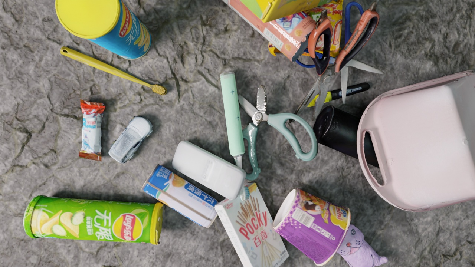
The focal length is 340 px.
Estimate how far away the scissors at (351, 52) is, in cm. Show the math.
Opposite edges: (375, 2), (343, 103)
Actual size across the line of sight ~ 17.9 cm
Apparent size = sqrt((375 - 343)**2 + (103 - 2)**2) = 106 px
Distance = focal length * actual size / apparent size = 340 * 17.9 / 106 = 57.4 cm
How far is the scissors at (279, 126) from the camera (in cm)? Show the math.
Opposite edges: (259, 86), (258, 175)
Actual size across the line of sight ~ 15.3 cm
Apparent size = sqrt((259 - 258)**2 + (175 - 86)**2) = 89 px
Distance = focal length * actual size / apparent size = 340 * 15.3 / 89 = 58.4 cm
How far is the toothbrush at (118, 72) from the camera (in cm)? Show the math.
Opposite edges: (60, 49), (166, 93)
Actual size across the line of sight ~ 19.8 cm
Apparent size = sqrt((166 - 60)**2 + (93 - 49)**2) = 115 px
Distance = focal length * actual size / apparent size = 340 * 19.8 / 115 = 58.5 cm
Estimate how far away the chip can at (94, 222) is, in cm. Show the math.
Opposite edges: (23, 216), (161, 223)
Actual size across the line of sight ~ 23.7 cm
Apparent size = sqrt((161 - 23)**2 + (223 - 216)**2) = 138 px
Distance = focal length * actual size / apparent size = 340 * 23.7 / 138 = 58.4 cm
